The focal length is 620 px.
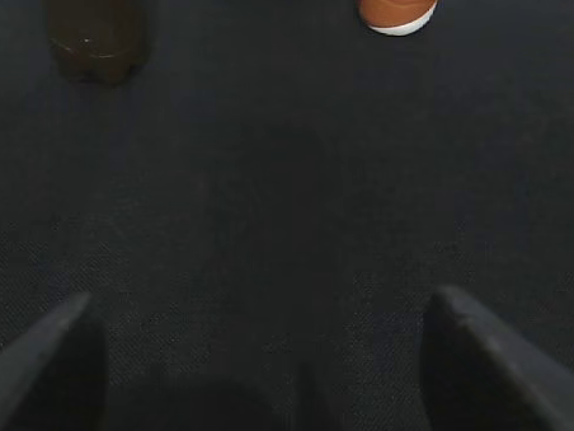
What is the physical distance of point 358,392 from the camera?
25.6 cm

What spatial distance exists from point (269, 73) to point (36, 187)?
5.63 inches

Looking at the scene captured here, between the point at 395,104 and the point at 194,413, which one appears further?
the point at 395,104

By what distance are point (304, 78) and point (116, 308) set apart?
0.170 m

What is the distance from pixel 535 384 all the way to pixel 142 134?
27.3 centimetres

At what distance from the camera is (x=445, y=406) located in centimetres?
10.8

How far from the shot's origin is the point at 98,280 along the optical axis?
10.89 inches

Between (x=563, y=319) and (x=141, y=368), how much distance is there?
0.604 feet

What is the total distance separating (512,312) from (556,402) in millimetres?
212

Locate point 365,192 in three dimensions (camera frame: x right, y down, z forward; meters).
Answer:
(0.039, -0.012, 0.314)

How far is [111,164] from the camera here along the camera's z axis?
12.34 inches

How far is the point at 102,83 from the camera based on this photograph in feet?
1.131

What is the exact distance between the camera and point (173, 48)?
0.365 meters

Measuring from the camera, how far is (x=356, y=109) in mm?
346

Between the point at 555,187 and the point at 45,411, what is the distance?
0.294m

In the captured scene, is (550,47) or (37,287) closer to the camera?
(37,287)

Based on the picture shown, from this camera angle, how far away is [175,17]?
15.00 inches

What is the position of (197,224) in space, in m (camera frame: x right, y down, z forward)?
(-0.043, 0.004, 0.296)

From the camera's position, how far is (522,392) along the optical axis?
8.4cm

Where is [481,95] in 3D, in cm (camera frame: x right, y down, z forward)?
(11.1, -6.8, 35.8)
